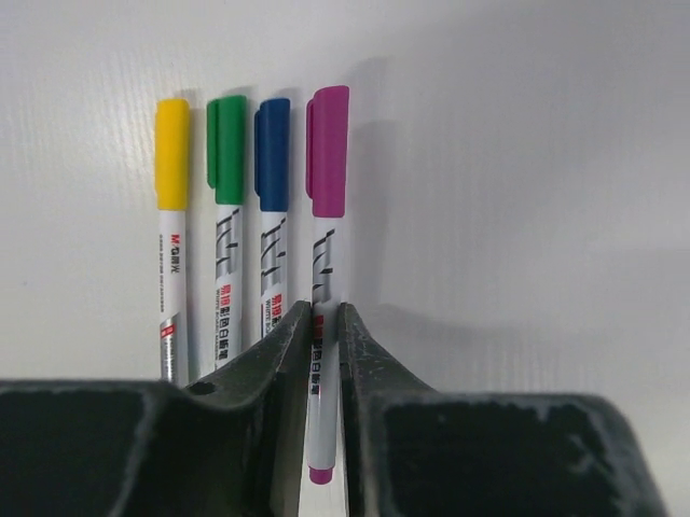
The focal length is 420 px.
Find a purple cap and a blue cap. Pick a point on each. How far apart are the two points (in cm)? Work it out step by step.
Purple cap: pixel (327, 110), depth: about 13.9 cm
Blue cap: pixel (272, 119), depth: about 15.6 cm
Gap across the image: about 2.1 cm
Depth gap = 15.6 - 13.9 = 1.7 cm
Straight-line distance = sqrt(gap across the image^2 + depth gap^2) = sqrt(2.1^2 + 1.7^2) = 2.7 cm
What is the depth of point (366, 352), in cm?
9.6
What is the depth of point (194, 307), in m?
0.173
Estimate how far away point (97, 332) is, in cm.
17.9
